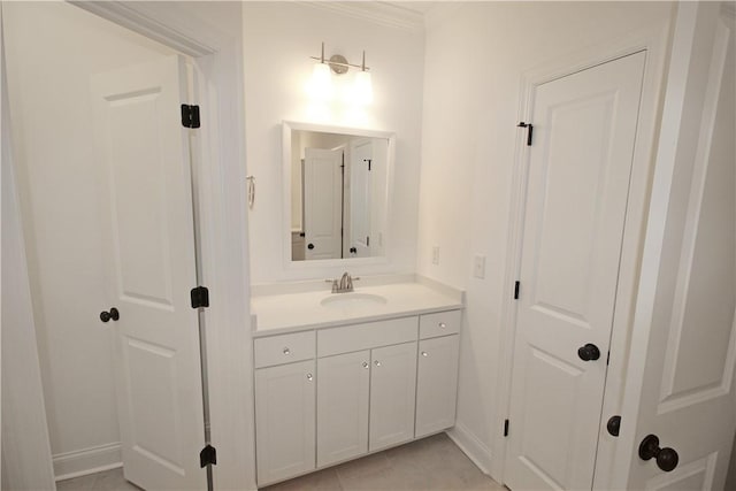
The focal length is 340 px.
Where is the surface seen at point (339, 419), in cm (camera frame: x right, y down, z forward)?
(-15, 91, 178)

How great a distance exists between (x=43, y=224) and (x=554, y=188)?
2.36m

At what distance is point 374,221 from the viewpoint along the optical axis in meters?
2.34

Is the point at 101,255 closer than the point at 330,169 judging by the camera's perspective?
Yes

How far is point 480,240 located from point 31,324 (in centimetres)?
177

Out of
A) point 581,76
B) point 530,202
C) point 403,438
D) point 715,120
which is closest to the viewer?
point 715,120

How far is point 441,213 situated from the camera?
7.22ft

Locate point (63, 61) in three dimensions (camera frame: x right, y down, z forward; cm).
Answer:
(-140, -85, 156)

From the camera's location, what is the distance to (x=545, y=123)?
1482 mm

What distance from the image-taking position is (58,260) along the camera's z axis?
1.65m

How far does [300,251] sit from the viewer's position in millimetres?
2160

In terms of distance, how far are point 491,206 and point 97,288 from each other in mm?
2074

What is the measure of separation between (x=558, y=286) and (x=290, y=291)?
1467mm

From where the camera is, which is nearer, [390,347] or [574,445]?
[574,445]

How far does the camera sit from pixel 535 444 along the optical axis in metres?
1.61

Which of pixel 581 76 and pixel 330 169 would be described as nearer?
pixel 581 76

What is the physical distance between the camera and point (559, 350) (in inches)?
57.7

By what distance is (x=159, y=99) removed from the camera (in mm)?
1326

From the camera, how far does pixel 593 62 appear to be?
1.28 m

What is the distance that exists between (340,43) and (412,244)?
4.57 feet

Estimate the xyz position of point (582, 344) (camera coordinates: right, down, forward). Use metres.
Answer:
(0.87, 0.40, 1.37)

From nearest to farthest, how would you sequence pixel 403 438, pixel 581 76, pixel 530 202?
pixel 581 76, pixel 530 202, pixel 403 438

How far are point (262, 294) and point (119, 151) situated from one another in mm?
1018
